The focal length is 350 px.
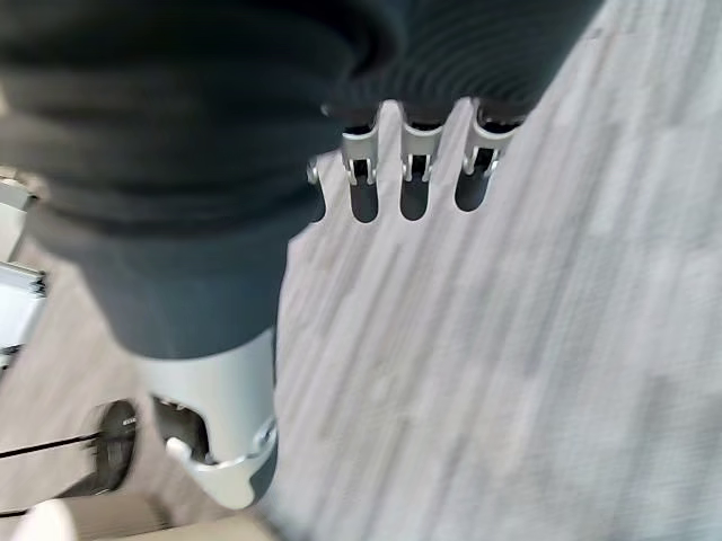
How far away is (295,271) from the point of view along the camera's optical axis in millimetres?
917

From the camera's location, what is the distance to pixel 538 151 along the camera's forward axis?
0.678 metres

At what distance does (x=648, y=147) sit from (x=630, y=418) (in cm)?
43.9

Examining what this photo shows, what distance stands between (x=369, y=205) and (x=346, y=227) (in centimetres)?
69.9

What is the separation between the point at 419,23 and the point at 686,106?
805mm

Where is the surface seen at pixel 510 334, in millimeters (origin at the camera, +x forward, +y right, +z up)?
(613, 286, -78)

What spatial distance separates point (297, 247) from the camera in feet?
3.066

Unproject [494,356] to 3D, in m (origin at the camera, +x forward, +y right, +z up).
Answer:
(0.616, 0.260, -0.117)

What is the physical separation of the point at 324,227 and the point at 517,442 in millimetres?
619

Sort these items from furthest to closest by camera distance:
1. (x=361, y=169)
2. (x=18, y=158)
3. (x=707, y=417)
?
1. (x=707, y=417)
2. (x=361, y=169)
3. (x=18, y=158)

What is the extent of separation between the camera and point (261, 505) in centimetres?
77.6

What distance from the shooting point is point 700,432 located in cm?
46.2

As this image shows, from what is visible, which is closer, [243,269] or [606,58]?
[243,269]

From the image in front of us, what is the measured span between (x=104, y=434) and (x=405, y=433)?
100.4 centimetres

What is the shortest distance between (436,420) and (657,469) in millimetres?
304

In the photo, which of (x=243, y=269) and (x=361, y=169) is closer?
(x=243, y=269)

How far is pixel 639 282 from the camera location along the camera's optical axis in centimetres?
54.2

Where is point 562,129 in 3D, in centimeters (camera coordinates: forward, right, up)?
(66.7, 40.8, 30.1)

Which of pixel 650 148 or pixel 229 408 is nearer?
pixel 229 408

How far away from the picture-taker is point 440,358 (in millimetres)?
663

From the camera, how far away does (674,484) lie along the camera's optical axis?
1.513 ft

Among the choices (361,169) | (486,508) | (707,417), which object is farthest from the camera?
(486,508)

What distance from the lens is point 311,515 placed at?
0.707 m
